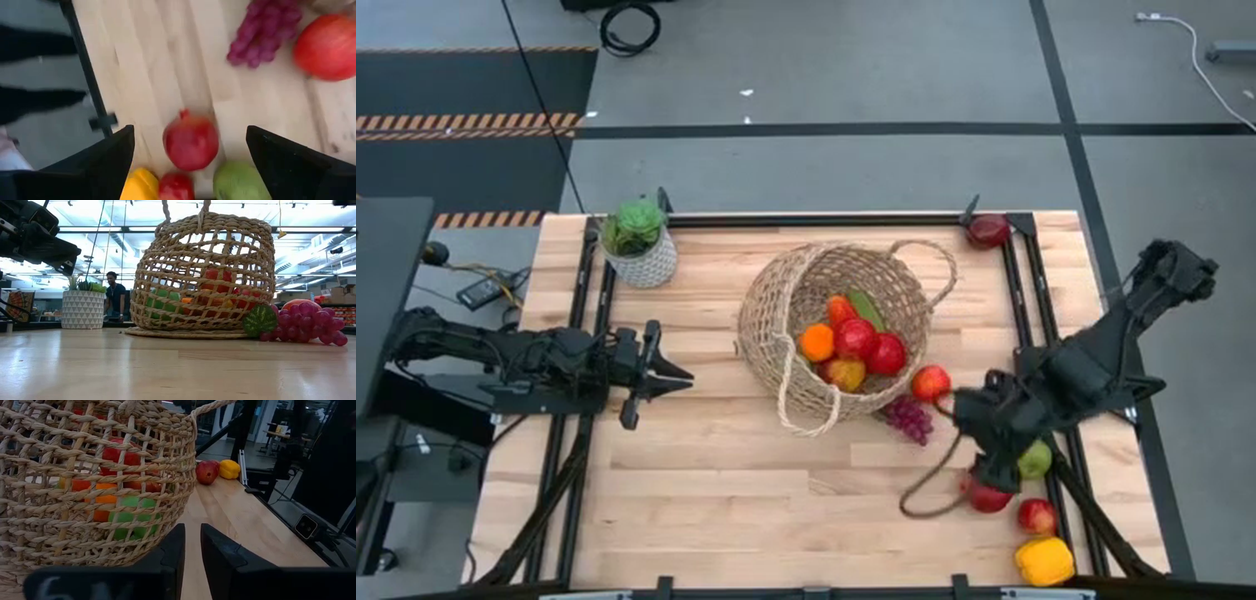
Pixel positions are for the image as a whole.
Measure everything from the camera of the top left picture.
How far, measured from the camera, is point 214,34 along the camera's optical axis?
10.57 inches

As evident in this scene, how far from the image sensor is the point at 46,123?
1435 mm

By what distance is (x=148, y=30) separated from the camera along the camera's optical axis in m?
0.293

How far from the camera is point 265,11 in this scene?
20.8 cm

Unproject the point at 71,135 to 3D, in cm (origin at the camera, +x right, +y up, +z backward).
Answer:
(-81.9, -27.2, -140.1)

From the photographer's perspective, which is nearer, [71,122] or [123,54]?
[123,54]

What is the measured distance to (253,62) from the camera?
23.0cm

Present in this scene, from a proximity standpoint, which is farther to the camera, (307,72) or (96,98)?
(96,98)

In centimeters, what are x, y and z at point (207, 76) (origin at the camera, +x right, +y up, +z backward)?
(4.8, 3.9, -28.1)

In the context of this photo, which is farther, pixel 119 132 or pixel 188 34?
pixel 188 34

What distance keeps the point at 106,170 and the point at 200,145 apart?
17.0 centimetres

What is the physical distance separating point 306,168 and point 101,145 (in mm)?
80

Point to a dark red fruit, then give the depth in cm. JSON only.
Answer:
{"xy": [191, 141], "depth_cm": 22.8}

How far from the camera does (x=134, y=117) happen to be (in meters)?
0.324

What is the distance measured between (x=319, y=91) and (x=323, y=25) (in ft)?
0.335

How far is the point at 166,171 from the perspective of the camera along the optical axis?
32.5 cm

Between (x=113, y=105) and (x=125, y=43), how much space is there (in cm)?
11.4

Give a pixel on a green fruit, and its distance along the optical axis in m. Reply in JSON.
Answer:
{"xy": [240, 182], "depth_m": 0.239}

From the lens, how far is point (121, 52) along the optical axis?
1.022 feet

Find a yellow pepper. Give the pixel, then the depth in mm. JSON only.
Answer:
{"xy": [141, 185], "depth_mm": 305}
